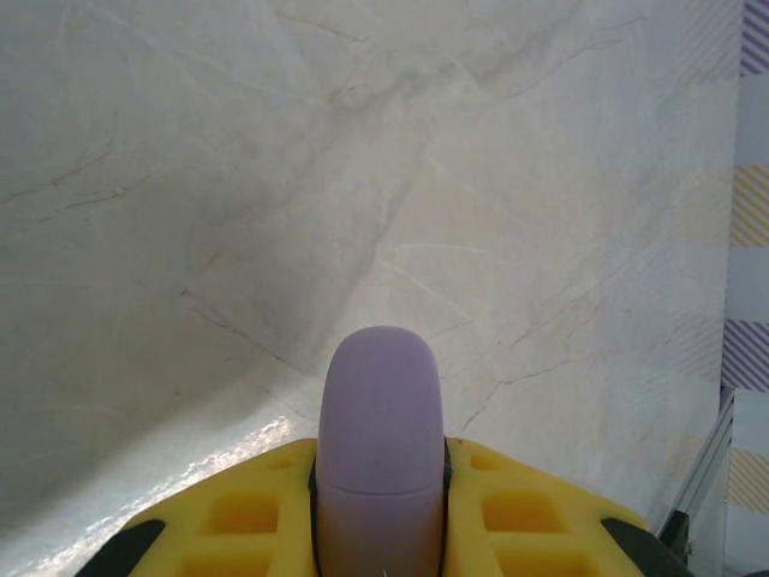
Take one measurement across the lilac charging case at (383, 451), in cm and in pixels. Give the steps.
Real size ~ 1.9 cm
Edge pixels: (317, 451), (445, 451)
Size in pixels = 445 - 317 = 128 px
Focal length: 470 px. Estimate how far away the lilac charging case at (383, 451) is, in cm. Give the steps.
Distance from the camera = focal length * real size / size in pixels = 470 * 1.9 / 128 = 7.0 cm
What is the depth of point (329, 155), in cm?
12.4
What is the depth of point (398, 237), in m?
0.14
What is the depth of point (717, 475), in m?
0.55
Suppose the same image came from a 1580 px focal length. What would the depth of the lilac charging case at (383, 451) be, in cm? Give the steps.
Distance from the camera = focal length * real size / size in pixels = 1580 * 1.9 / 128 = 23.5 cm
